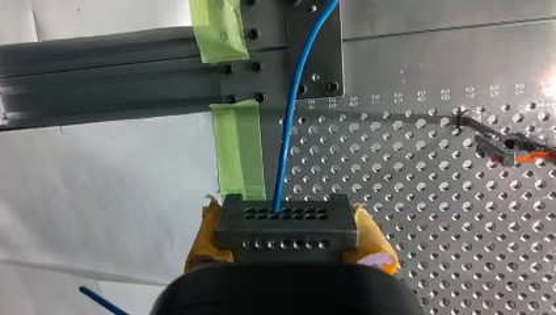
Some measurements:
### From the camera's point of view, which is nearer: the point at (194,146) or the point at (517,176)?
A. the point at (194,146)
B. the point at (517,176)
B

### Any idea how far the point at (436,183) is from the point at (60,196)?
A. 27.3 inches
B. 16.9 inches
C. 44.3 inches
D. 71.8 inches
B

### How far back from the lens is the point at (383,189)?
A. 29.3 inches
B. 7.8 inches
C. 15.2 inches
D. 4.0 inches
C

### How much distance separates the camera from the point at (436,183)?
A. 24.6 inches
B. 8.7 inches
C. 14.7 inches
C

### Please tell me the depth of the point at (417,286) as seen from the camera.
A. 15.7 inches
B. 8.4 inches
A

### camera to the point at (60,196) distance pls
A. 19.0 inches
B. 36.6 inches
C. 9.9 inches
A

